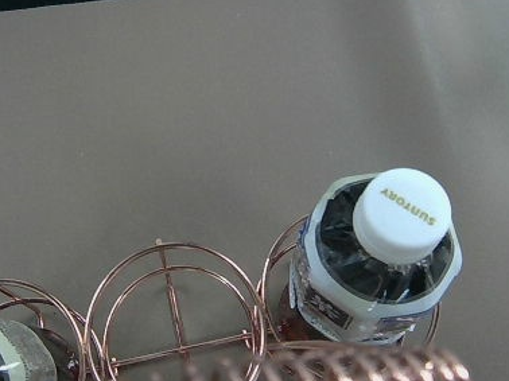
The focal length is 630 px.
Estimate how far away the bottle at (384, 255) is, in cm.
30.9
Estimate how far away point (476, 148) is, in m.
0.525
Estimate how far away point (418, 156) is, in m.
0.523
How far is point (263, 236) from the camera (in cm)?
49.8
